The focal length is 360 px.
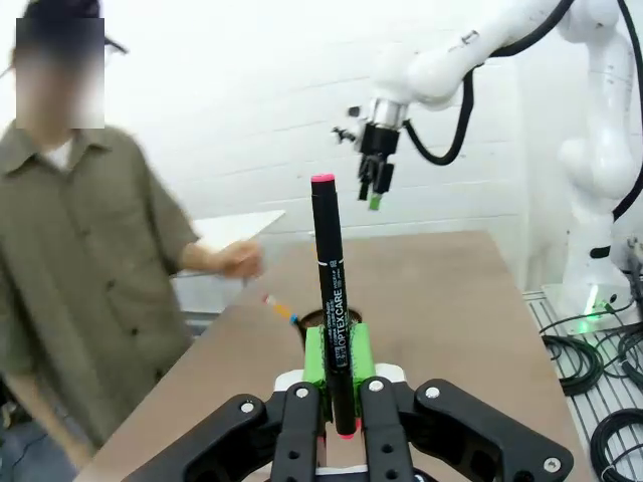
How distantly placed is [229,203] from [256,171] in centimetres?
28.8

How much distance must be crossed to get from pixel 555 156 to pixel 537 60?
0.47m

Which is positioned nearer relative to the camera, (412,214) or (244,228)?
(244,228)

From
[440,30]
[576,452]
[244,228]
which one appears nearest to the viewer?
[576,452]

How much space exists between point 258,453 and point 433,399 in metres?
0.05

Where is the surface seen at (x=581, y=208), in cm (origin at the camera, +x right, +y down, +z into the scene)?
(56.2, -8.2, 64.5)

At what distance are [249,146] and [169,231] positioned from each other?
1.31 metres

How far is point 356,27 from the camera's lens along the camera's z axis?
1507 mm

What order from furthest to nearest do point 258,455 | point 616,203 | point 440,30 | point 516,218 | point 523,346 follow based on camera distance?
1. point 516,218
2. point 440,30
3. point 616,203
4. point 523,346
5. point 258,455

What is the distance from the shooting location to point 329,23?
1527 mm

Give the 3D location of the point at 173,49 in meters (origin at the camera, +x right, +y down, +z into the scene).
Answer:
(-0.844, -1.123, 1.753)

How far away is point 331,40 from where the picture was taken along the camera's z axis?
156.7 centimetres

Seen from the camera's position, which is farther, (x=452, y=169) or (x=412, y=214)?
(x=412, y=214)

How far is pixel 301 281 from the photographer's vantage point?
0.76 meters

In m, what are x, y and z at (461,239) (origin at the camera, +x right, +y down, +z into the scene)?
(0.344, -0.017, 0.847)

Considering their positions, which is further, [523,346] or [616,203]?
[616,203]

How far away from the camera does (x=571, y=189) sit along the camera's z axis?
0.68 m

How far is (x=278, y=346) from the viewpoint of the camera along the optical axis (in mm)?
554

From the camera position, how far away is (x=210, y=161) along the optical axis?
2.04 metres

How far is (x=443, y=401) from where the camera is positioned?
9.0 centimetres

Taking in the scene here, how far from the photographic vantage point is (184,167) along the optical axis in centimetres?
211.5

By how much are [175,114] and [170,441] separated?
6.613 ft

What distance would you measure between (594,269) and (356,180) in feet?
4.45
